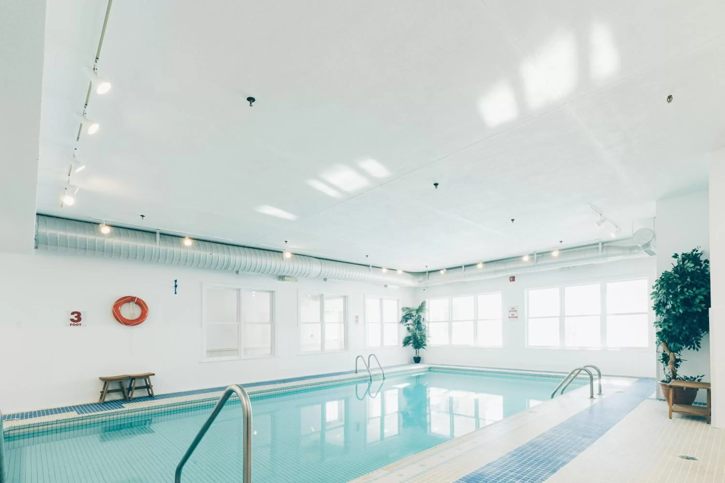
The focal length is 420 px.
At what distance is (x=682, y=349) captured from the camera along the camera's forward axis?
5320 millimetres

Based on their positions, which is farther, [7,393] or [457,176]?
[7,393]

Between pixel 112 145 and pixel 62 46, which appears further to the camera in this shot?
pixel 112 145

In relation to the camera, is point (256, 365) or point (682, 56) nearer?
point (682, 56)

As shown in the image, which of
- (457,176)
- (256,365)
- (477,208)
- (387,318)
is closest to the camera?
(457,176)

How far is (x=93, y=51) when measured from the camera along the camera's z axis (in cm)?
257

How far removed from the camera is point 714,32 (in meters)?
2.43

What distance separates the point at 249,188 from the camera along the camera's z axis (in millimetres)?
5098

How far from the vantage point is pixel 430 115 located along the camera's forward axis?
3408 mm

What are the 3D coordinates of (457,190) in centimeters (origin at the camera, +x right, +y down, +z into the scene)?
(119, -64, 528)

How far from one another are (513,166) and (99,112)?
3.90 meters

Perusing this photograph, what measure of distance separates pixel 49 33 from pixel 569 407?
6.73 meters

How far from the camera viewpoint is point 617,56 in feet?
8.73

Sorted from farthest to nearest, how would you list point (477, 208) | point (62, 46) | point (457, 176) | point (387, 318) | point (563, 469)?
point (387, 318) > point (477, 208) > point (457, 176) > point (563, 469) > point (62, 46)

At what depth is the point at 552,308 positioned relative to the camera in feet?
34.8

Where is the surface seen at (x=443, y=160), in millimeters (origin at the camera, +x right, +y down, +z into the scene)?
(837, -832, 4332)

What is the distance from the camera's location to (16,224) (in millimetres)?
4746

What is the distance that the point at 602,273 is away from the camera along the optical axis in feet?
31.4

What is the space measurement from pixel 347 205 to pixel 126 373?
5061 millimetres

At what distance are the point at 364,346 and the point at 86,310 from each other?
22.8ft

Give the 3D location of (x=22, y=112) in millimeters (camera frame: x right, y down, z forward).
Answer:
(-1845, -701, 2275)

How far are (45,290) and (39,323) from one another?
1.69 feet

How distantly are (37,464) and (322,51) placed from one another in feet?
16.4
